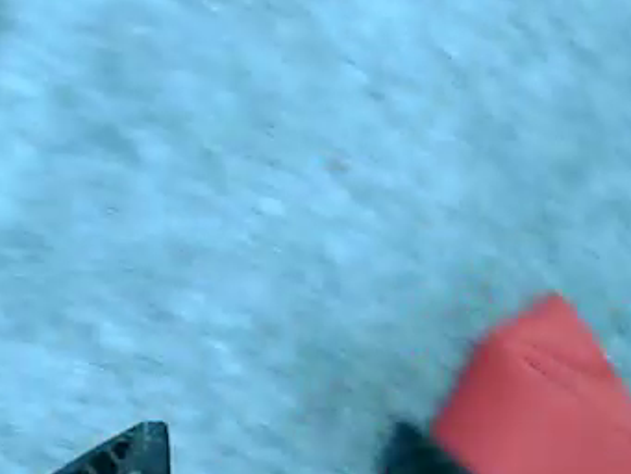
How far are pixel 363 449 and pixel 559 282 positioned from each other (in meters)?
0.065

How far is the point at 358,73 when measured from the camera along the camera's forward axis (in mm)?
210

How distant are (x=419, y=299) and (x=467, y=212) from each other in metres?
0.025

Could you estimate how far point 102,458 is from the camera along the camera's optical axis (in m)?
0.119

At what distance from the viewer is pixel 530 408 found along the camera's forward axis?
0.714 feet

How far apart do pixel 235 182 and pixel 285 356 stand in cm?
4.4

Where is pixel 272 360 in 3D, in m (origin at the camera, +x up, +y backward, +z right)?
(-0.030, -0.203, -0.010)

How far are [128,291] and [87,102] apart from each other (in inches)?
1.75

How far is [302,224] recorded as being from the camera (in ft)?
0.675

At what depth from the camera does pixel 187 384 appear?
0.645 feet

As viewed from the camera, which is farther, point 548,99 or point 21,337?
point 548,99

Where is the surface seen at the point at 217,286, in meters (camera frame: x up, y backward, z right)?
(-0.012, -0.199, -0.023)

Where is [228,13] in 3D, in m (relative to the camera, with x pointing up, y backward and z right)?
(0.052, -0.202, -0.021)

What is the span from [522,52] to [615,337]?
0.249ft

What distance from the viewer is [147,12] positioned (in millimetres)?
196

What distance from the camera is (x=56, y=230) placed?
18.8cm

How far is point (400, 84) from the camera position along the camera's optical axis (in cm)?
21.3

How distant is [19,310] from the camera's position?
18.5cm

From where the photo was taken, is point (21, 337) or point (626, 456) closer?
point (21, 337)

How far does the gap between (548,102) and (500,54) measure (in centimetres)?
1.7
